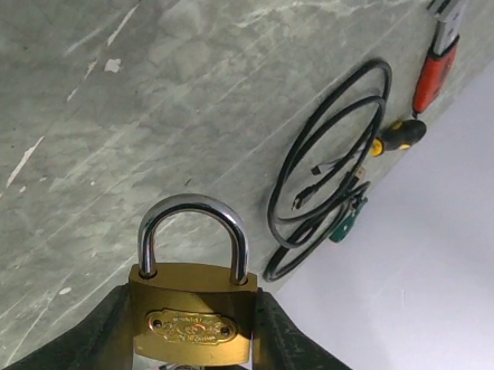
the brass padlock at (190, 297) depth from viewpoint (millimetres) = 135
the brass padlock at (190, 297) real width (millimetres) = 36
